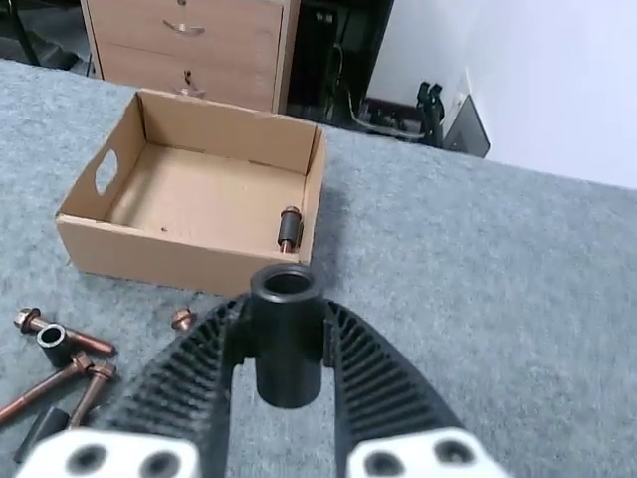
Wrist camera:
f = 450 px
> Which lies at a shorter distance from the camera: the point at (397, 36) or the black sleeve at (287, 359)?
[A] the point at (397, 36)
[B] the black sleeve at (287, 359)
[B] the black sleeve at (287, 359)
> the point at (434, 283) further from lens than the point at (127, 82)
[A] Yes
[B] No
[B] No
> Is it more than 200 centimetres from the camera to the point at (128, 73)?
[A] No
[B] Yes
[A] No
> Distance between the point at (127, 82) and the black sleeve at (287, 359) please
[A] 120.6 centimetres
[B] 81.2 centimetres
[A] 120.6 centimetres
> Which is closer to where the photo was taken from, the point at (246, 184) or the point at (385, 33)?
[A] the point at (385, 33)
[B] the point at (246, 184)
[B] the point at (246, 184)
